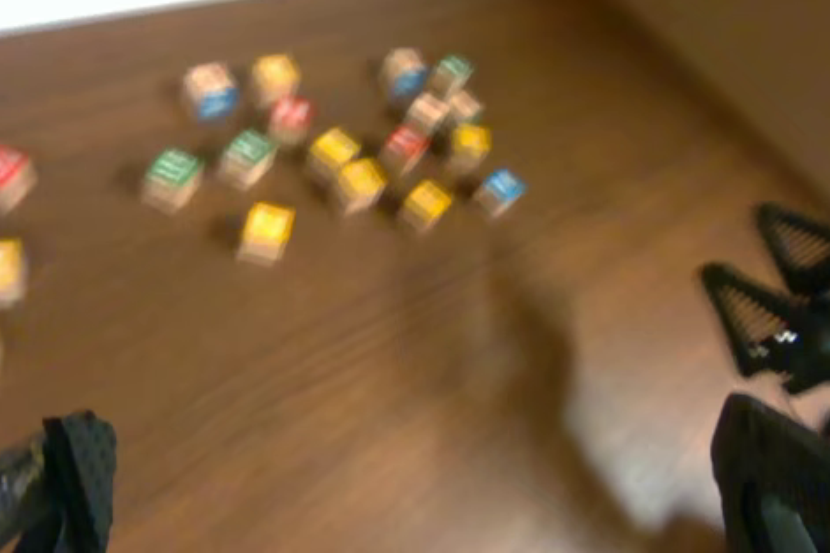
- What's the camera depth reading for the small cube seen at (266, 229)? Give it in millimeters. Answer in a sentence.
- The picture puts the small cube seen at (266, 229) at a depth of 453 millimeters.
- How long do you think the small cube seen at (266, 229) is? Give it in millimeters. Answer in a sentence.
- The actual length of the small cube seen at (266, 229) is close to 49 millimeters.
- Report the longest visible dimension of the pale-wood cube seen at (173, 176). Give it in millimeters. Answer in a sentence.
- The true length of the pale-wood cube seen at (173, 176), not its pixel size, is 53 millimeters.
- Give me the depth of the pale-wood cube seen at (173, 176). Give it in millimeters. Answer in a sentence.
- In this image, the depth of the pale-wood cube seen at (173, 176) is roughly 451 millimeters.
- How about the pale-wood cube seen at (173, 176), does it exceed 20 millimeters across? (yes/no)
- Yes
